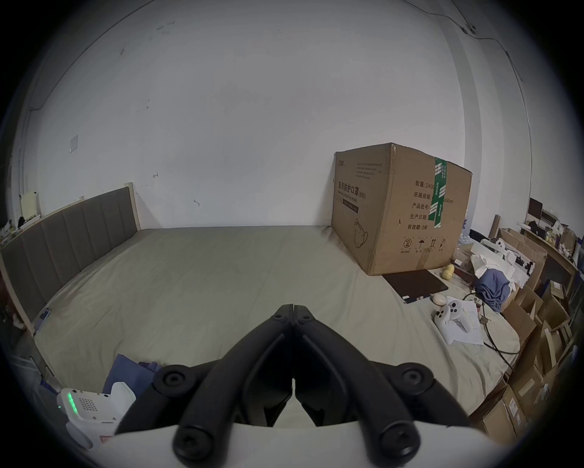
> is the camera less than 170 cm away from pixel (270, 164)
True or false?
True
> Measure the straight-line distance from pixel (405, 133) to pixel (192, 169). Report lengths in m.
1.528 m
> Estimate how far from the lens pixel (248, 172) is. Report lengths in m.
1.022 m
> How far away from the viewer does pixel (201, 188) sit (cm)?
102.7 cm
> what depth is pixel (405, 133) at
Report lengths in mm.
952 mm
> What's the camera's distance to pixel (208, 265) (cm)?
65.6 cm
